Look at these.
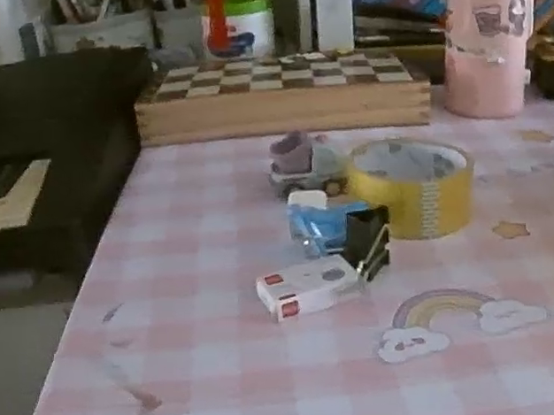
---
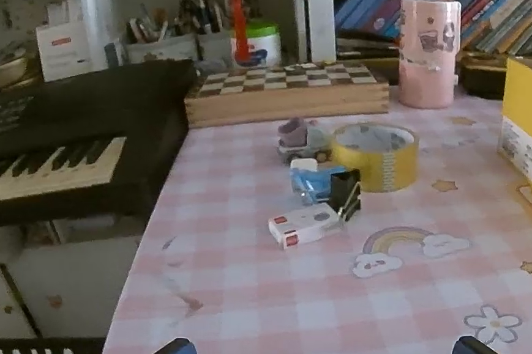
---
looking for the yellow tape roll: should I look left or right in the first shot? right
